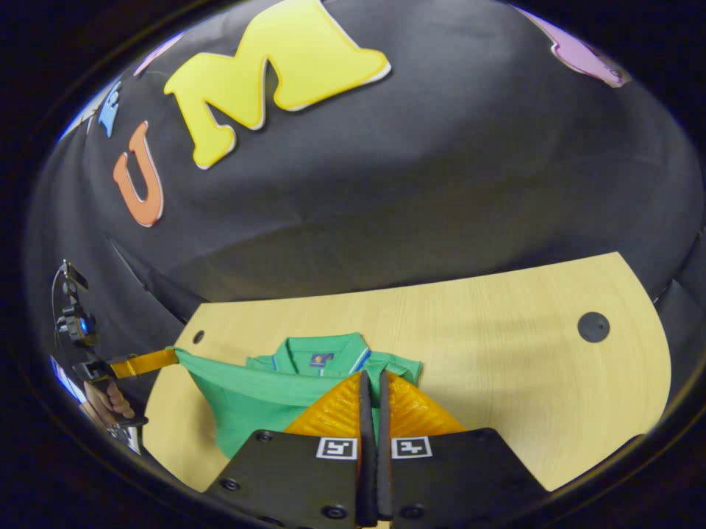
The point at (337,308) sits 0.423 m from the camera.
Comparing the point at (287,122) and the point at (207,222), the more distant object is the point at (207,222).
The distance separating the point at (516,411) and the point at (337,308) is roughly 0.344 m.
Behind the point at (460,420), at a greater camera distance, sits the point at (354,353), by 0.134 m.
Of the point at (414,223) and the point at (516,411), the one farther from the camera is the point at (414,223).
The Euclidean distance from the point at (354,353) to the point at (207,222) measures 0.380 m.
